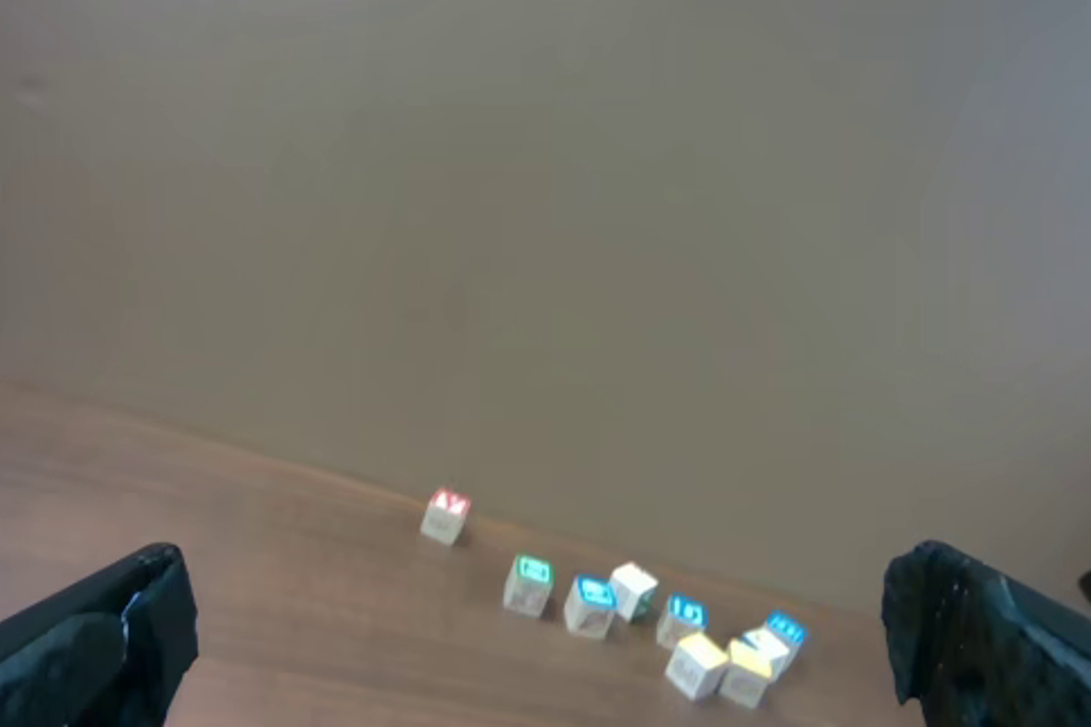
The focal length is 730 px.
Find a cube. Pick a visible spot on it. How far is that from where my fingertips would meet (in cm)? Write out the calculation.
Where the fingertips would meet: at (547, 582), depth ≈ 9.5 cm
Cube: at (698, 662), depth ≈ 52.8 cm
Forward = object depth - fingertip depth = 52.8 - 9.5 = 43.3 cm
Right of the fingertips ≈ 10.5 cm
Down from the fingertips ≈ 21.2 cm
Straight-line distance = √(forward² + right² + down²) = √(43.3² + 10.5² + 21.2²) = 49.3 cm
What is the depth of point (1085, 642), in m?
0.066
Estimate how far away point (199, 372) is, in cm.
62.8
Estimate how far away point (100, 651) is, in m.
0.075
